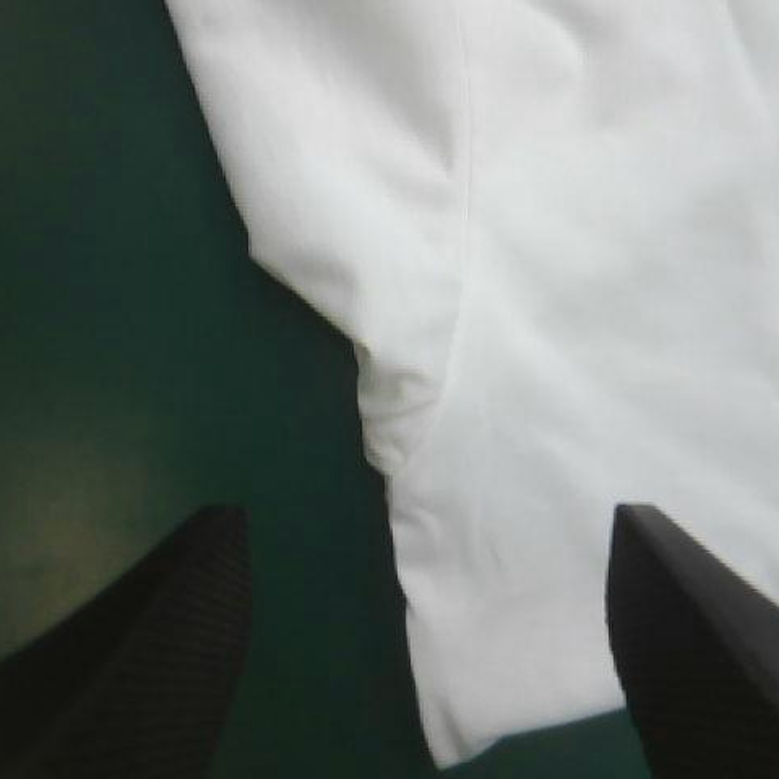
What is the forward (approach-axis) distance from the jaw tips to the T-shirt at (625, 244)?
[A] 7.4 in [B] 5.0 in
[B]
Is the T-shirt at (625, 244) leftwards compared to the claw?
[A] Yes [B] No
[B]
